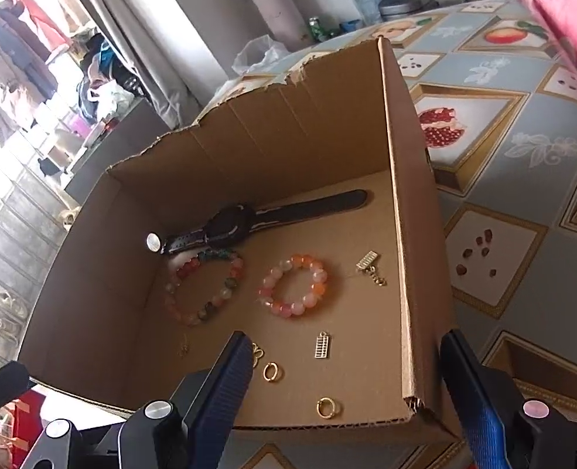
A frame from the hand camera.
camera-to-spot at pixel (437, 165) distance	10.6 in.
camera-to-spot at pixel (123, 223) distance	13.8 in.
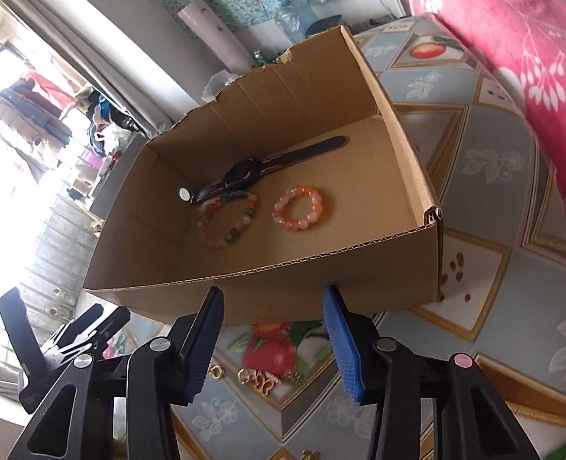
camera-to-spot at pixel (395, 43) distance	12.7 in.
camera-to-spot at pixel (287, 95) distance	9.9 in.
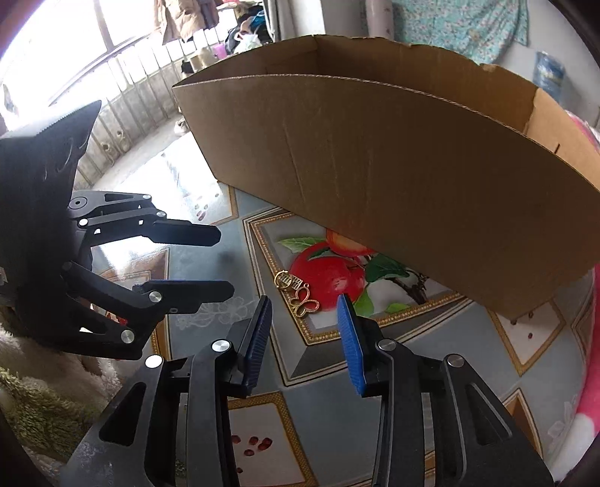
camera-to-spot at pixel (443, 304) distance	5.2 in.
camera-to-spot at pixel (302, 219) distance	7.3 in.
